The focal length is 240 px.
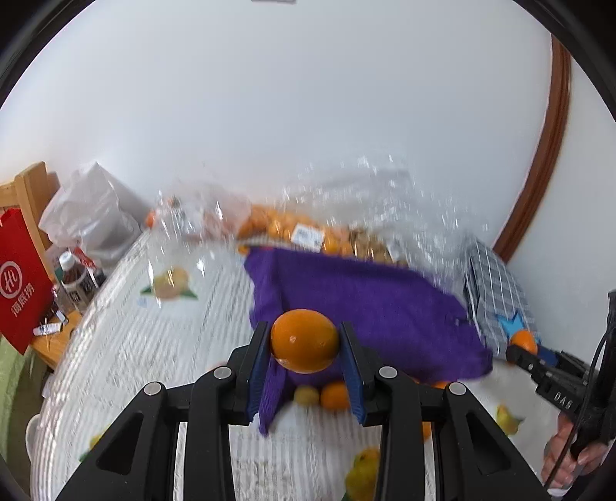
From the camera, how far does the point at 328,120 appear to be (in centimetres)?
40.7

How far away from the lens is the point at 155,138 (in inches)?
15.39

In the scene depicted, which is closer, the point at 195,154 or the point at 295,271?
the point at 295,271

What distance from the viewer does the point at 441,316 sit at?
0.358 m

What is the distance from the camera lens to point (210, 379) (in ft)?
0.225

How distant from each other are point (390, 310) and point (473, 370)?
169 millimetres

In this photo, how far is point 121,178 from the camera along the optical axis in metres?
0.431

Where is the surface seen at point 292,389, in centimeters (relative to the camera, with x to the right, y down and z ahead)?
(-1.2, 11.8, 20.9)

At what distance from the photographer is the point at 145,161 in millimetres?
418

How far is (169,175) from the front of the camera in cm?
44.8

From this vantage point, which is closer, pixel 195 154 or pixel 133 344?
pixel 133 344

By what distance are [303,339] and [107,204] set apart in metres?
0.490

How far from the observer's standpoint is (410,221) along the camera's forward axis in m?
0.440

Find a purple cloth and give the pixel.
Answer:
[362,305]

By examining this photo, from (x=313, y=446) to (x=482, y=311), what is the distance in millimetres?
412

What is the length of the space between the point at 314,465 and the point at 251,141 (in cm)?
52.5

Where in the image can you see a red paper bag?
(21,278)

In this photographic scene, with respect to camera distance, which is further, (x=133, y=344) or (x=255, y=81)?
(x=255, y=81)

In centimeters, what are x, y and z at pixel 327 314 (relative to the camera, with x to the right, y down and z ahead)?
(3.1, 6.5, 32.2)
